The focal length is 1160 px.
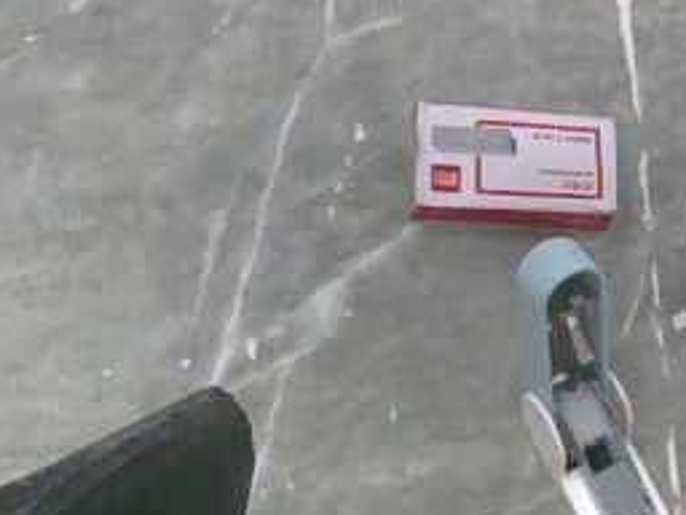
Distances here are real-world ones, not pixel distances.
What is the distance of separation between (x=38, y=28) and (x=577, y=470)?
0.23 m

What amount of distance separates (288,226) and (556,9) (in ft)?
0.42

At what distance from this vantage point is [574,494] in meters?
0.36

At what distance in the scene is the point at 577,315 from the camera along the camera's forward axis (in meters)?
0.34

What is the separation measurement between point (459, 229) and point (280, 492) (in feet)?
0.34

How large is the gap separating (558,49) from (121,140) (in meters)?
0.15

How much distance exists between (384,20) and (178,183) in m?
0.09

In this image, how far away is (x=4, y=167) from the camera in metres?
0.40

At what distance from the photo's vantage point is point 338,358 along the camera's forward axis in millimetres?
381

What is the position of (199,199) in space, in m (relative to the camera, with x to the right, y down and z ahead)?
(-0.043, -0.019, 0.396)

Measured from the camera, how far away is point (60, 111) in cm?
40.4

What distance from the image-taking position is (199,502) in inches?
5.47

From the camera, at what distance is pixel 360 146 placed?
0.41 m

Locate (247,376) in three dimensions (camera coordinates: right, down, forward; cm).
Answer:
(-2.7, 3.7, 37.8)

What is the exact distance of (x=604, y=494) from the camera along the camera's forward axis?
35.4 cm

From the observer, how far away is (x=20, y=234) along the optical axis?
39.0cm

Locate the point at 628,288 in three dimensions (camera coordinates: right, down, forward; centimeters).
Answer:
(9.9, 1.1, 39.3)
